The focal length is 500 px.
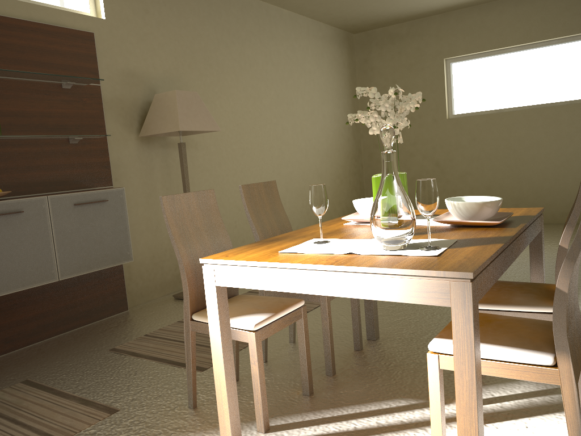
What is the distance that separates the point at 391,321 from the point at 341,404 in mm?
1181

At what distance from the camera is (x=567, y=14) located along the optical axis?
625 cm

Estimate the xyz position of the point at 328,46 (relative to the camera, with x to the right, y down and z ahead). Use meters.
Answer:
(0.54, -2.44, 7.15)

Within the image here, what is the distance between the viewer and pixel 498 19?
6.69 metres

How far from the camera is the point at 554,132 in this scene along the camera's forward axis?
652cm

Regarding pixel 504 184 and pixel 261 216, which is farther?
pixel 504 184

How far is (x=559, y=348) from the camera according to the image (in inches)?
59.0

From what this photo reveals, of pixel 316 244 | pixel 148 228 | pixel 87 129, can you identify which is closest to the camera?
pixel 316 244

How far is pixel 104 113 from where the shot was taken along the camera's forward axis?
13.4ft

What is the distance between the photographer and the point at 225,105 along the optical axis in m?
5.31

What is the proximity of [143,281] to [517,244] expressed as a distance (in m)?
3.31

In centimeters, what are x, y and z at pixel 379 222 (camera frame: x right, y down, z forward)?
(30, 2, 168)

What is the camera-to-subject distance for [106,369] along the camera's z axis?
2972 mm

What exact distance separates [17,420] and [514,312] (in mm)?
2330

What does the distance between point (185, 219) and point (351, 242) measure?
85 centimetres

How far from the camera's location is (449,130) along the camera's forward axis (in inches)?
285

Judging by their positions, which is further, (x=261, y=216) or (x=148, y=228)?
(x=148, y=228)

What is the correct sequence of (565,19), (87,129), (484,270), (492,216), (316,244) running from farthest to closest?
1. (565,19)
2. (87,129)
3. (492,216)
4. (316,244)
5. (484,270)

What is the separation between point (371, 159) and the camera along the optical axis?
798cm

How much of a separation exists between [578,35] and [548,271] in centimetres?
365

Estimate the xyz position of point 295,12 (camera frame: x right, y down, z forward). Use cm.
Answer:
(7, -262, 644)

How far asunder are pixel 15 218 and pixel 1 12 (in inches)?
57.5

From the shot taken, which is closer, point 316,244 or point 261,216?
point 316,244
